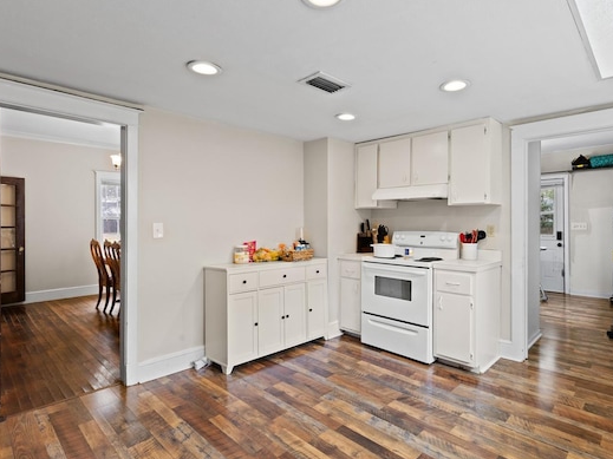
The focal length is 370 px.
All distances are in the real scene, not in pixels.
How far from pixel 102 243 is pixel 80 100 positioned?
4.24m

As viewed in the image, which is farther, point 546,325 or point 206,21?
point 546,325

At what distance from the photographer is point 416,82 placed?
7.77 feet

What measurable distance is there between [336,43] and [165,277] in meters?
2.32

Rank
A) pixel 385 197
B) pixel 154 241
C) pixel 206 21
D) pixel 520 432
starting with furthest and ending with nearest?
pixel 385 197, pixel 154 241, pixel 520 432, pixel 206 21

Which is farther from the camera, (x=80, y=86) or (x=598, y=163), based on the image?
(x=598, y=163)

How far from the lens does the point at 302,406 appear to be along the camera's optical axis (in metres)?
2.57

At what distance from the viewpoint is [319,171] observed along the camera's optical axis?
4104mm

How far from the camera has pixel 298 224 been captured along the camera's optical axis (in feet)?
14.0

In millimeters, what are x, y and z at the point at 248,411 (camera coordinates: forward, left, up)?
(2543, 384, -1232)

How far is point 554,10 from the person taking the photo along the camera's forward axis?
1515mm

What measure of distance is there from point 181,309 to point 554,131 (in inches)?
140

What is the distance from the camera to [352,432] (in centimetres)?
223

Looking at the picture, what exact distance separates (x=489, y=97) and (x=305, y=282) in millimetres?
2347

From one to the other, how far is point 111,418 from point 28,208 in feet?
15.7

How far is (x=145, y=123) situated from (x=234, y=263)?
1.43m

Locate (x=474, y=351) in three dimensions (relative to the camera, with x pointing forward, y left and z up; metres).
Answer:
(2.97, -1.40, -1.01)

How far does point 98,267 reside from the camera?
5.51 m

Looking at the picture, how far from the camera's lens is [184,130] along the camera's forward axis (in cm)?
330

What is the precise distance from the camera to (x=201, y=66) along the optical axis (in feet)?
7.27

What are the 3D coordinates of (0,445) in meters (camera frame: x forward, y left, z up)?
(2.25, 1.74, -1.23)

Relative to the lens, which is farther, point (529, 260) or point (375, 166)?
point (375, 166)

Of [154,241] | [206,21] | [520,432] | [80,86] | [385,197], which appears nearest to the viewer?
[206,21]
